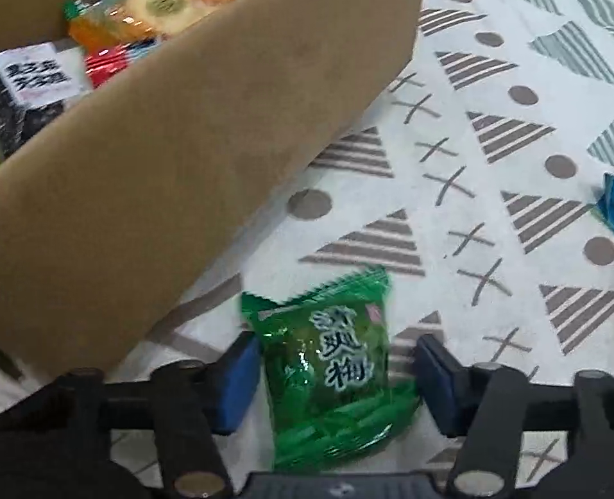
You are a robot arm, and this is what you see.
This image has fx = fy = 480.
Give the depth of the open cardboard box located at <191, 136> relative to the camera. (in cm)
Roughly 11.3 cm.
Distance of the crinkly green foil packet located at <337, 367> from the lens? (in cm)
Somewhere near 13.6 cm.
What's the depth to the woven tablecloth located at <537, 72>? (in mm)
243 mm, roughly.
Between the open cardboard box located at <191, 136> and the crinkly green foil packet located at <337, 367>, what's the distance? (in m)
Best guess: 0.076 m.
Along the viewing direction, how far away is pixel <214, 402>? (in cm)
Looks like 9.6 cm.
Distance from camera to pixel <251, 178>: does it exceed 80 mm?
yes
